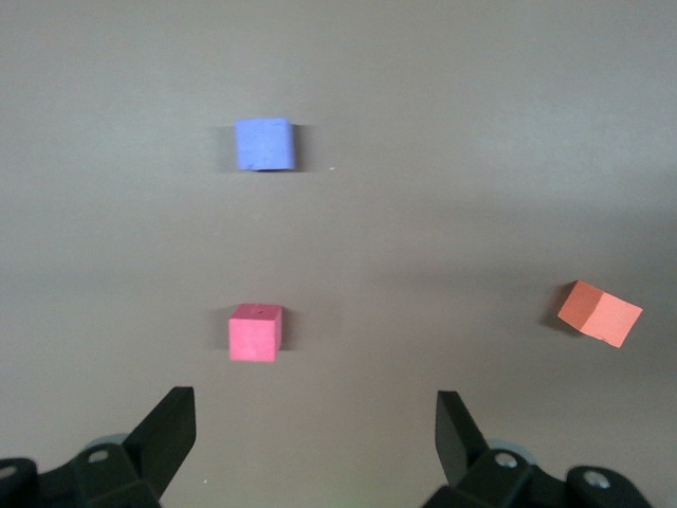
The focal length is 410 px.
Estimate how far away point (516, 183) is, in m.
0.553
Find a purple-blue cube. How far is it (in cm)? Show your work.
Position in the image: (264, 140)
Opposite edges: (237, 145), (293, 143)
Span in pixels = sqrt((293 - 237)^2 + (145 - 143)^2) = 56 px
Real span ≈ 6.7 cm
Depth = focal length * real span / span in pixels = 410 * 6.7 / 56 = 49.1 cm
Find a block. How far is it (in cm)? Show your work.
Position in the image: (593, 311)
Opposite edges: (589, 335), (608, 293)
Span in pixels = sqrt((608 - 589)^2 + (335 - 293)^2) = 46 px
Real span ≈ 5.9 cm
Depth = focal length * real span / span in pixels = 410 * 5.9 / 46 = 52.6 cm
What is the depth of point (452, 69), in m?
0.522
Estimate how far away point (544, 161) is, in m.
0.547
